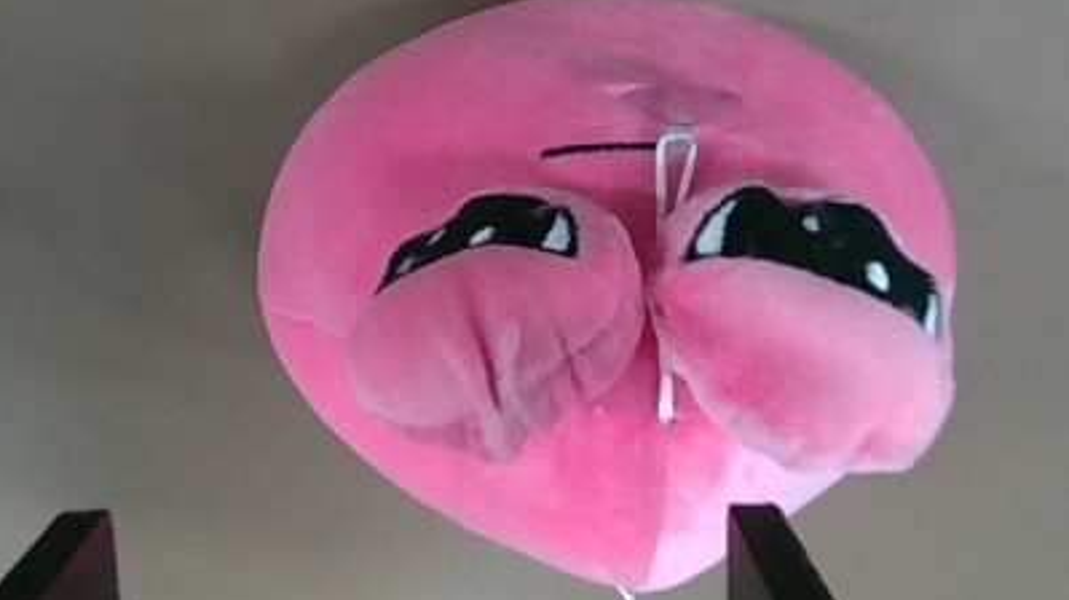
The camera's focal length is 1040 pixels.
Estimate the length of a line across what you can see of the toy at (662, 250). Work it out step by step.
Real span ≈ 17.4 cm
Endpoints: (327, 424), (903, 127)
Apparent span = sqrt((903 - 327)^2 + (424 - 127)^2) = 648 px
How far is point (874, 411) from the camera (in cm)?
17.3
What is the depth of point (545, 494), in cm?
22.1
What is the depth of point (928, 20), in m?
0.322
